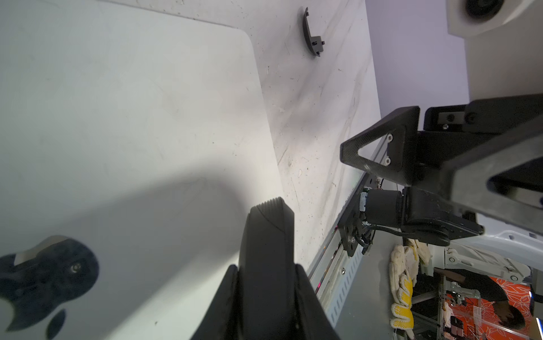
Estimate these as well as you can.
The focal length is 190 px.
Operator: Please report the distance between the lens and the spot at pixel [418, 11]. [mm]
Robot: About 426 mm.
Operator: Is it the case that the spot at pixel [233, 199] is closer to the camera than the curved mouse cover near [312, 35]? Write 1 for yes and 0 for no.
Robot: 1
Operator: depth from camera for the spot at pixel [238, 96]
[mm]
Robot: 151 mm, roughly.
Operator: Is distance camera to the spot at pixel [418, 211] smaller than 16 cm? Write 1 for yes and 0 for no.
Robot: 0
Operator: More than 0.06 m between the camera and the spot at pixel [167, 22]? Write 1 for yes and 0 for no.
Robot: 1
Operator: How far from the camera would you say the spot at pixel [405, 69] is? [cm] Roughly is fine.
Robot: I'd estimate 49 cm.
